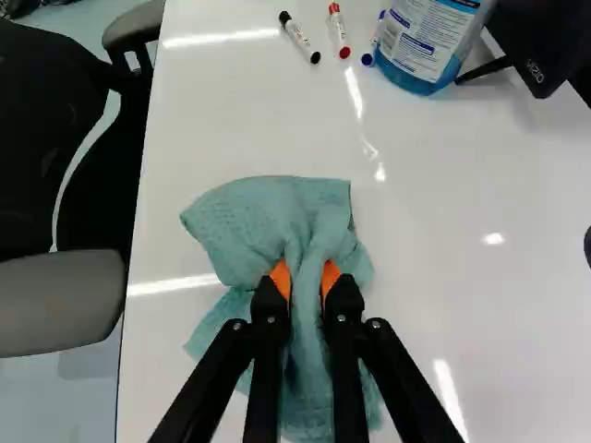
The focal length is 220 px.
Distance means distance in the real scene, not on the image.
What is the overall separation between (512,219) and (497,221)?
0.017 metres

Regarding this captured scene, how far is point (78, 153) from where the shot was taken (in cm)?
57.3

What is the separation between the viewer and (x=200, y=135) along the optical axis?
0.921 feet

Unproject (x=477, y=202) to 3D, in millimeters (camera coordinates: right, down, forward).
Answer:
(189, -31, 239)

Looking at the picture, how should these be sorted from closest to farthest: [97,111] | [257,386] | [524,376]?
[257,386], [524,376], [97,111]

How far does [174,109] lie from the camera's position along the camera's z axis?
298 mm

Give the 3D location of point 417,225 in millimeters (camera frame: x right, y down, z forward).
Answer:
(119, -5, 231)

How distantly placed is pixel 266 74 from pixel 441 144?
0.257m

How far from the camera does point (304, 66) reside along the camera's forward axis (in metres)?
0.319

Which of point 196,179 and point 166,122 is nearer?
point 196,179

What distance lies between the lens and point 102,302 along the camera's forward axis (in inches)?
8.13

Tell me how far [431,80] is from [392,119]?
0.063 metres

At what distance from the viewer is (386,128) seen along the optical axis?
276mm

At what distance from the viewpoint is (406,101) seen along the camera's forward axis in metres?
0.291

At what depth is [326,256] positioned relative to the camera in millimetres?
155

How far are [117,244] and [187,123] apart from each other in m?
0.334

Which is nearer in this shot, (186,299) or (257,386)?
(257,386)

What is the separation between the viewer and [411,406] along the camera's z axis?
0.086 m

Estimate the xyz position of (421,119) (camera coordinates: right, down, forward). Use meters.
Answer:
(0.150, -0.142, 0.280)

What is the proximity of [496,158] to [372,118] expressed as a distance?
153 mm

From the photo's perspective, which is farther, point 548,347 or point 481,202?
point 481,202

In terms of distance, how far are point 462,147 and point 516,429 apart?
279 millimetres

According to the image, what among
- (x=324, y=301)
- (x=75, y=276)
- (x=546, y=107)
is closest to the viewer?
(x=324, y=301)
